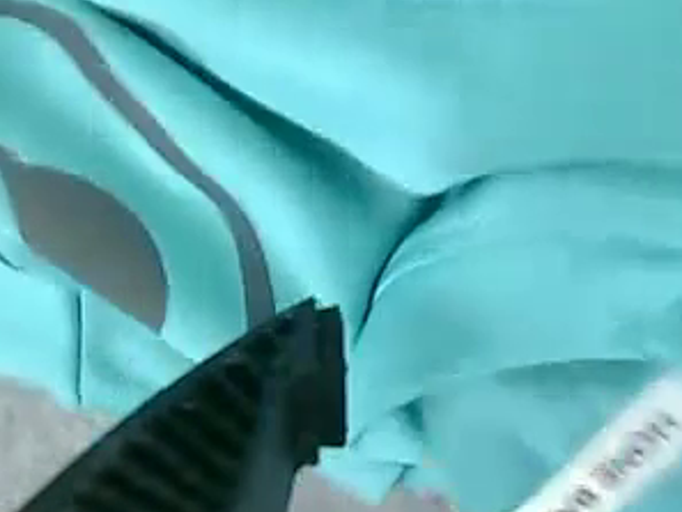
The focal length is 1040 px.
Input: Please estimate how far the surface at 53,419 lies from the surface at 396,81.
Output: 13.1 cm
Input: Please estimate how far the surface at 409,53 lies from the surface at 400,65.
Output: 0.2 cm
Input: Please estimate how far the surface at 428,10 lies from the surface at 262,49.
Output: 2.5 cm
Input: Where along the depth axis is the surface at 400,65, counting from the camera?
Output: 14.5 cm
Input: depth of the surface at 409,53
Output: 14.5 cm
